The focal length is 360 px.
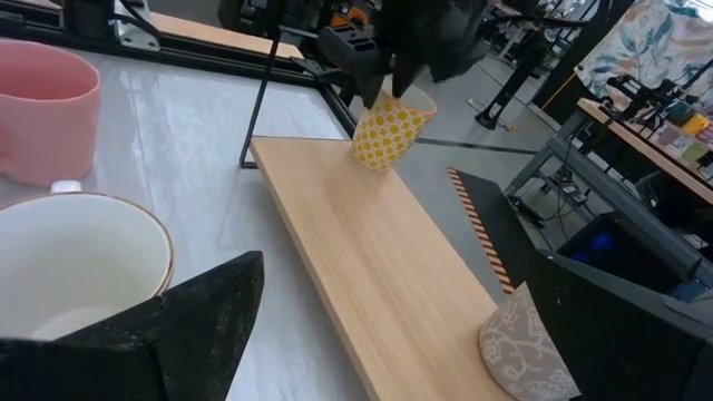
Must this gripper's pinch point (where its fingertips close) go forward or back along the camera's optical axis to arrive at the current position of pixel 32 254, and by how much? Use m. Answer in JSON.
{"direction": "forward", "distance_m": 0.083}

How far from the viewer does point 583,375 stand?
8.3 centimetres

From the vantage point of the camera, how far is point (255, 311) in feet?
0.33

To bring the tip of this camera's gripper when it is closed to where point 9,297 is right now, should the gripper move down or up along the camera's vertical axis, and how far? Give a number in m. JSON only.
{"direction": "down", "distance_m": 0.034}

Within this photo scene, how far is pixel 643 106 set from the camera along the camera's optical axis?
2218 millimetres

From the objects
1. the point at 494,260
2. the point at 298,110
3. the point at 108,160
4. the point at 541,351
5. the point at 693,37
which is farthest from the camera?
the point at 693,37

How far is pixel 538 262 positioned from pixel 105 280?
0.862 ft

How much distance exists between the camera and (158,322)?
63 mm

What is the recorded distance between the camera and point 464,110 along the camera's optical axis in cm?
376.1

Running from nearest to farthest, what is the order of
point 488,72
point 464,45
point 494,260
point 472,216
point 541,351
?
1. point 541,351
2. point 464,45
3. point 494,260
4. point 472,216
5. point 488,72

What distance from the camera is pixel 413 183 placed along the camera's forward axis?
89.83 inches

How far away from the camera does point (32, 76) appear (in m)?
0.30

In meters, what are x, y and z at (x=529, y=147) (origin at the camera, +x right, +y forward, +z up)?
(1.797, 3.772, 0.573)

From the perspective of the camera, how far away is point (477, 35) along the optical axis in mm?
333

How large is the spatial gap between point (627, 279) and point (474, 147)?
159.2 centimetres

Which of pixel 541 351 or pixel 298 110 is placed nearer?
pixel 541 351

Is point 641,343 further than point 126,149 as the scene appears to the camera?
No

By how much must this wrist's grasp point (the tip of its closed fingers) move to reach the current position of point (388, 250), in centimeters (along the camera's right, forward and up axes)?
(2.1, 28.1, -3.3)

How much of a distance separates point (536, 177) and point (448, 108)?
4.035ft

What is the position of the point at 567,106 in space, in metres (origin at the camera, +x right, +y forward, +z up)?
(2.243, 3.839, 1.029)

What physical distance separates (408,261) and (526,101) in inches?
174.97

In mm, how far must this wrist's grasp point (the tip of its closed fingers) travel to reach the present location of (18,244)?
197

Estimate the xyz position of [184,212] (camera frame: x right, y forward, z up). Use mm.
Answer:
(-180, 369, -10)

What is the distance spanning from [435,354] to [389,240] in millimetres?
130

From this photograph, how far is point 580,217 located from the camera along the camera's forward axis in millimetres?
2569

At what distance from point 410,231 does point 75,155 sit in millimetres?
343

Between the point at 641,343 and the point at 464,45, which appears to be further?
the point at 464,45
